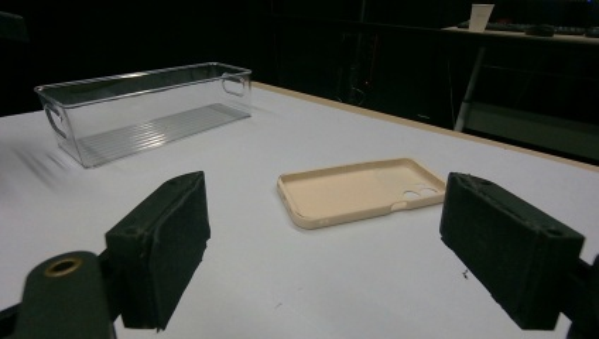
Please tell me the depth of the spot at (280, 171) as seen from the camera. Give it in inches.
13.8 inches.
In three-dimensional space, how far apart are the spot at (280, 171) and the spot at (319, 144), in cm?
approx 9.2 centimeters
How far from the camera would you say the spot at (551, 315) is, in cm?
6.2 centimeters from the camera.
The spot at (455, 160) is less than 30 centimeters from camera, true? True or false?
false
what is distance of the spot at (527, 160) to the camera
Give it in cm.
The camera is 38.8 centimeters from the spot at (527, 160).
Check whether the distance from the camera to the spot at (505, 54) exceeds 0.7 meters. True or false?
true
